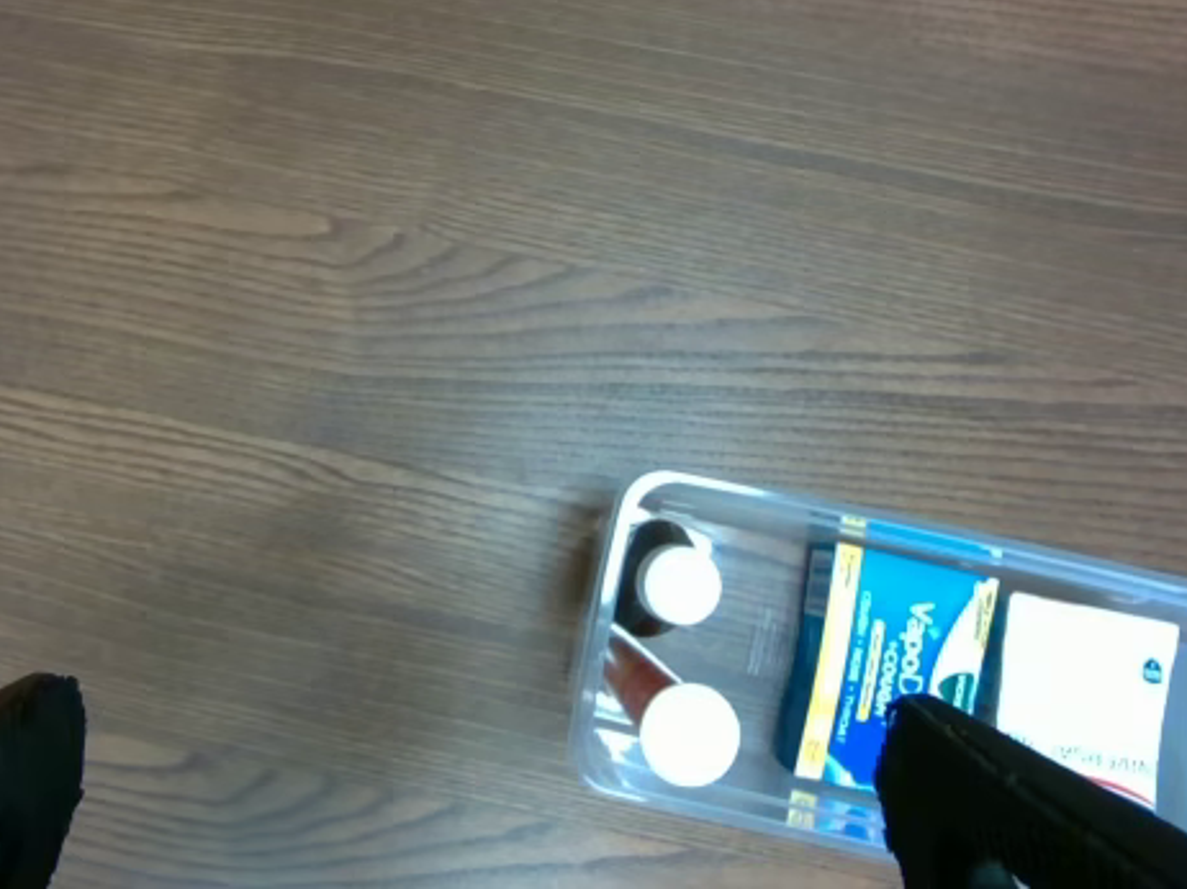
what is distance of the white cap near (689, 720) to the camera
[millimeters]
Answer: 287mm
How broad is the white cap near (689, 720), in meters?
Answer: 0.034m
